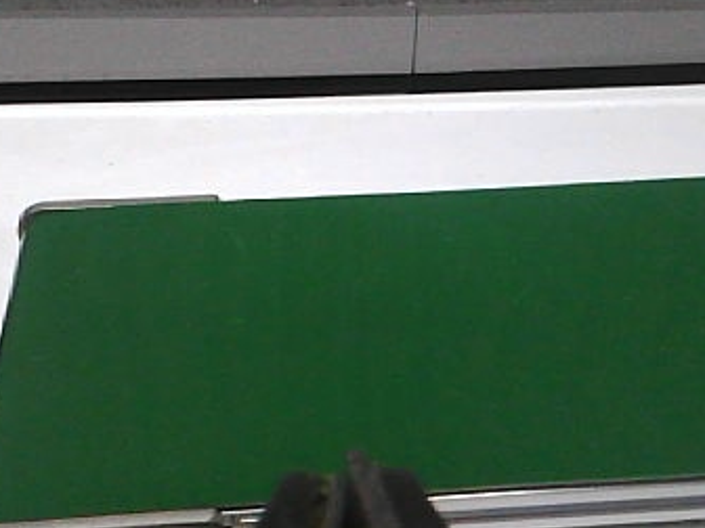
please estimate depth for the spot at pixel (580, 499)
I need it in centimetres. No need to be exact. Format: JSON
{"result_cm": 32}
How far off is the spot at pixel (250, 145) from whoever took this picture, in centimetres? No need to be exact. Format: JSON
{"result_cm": 57}
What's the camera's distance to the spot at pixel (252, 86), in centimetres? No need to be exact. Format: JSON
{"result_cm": 60}
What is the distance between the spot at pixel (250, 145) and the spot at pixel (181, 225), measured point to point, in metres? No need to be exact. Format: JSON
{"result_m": 0.17}
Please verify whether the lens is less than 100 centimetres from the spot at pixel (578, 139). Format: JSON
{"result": true}
